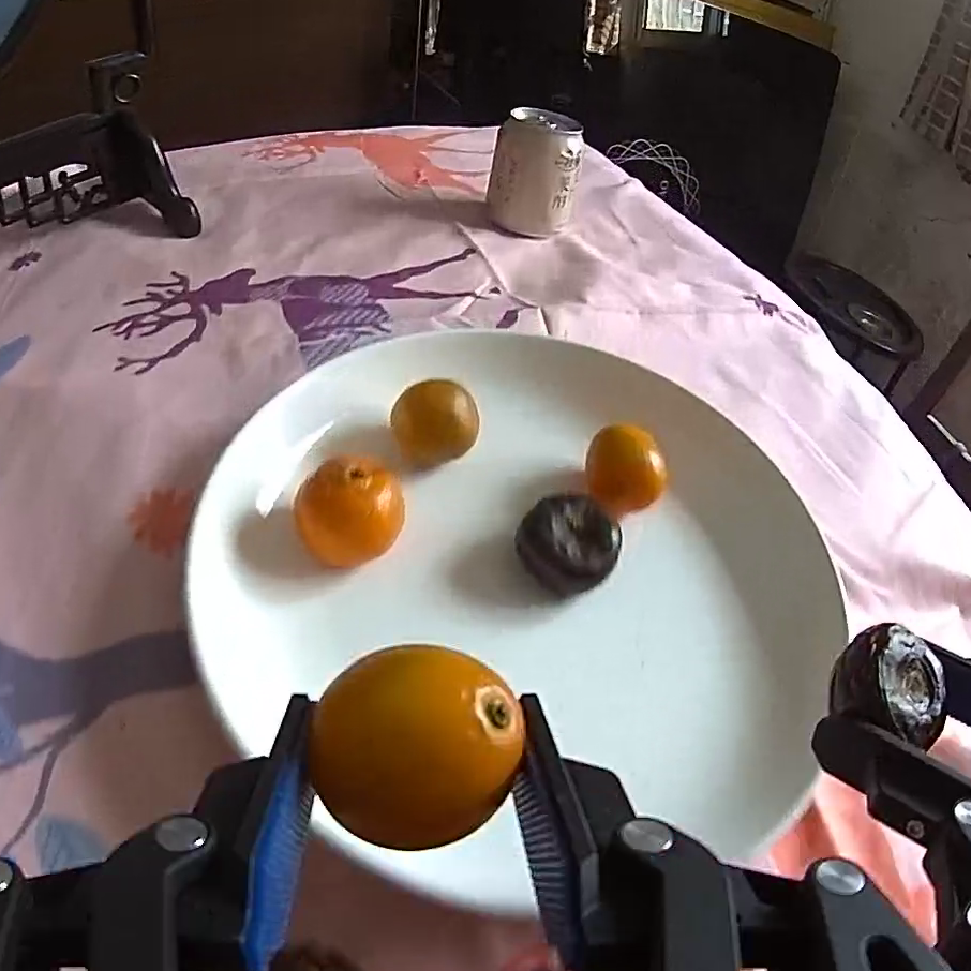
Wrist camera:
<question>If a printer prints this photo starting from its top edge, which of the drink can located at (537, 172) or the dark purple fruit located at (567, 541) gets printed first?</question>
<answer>the drink can</answer>
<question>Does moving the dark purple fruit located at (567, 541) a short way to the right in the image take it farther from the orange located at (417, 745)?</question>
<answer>yes</answer>
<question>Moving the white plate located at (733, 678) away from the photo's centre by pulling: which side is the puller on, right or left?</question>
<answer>right</answer>
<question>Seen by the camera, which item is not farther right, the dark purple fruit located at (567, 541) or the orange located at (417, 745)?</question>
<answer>the orange</answer>
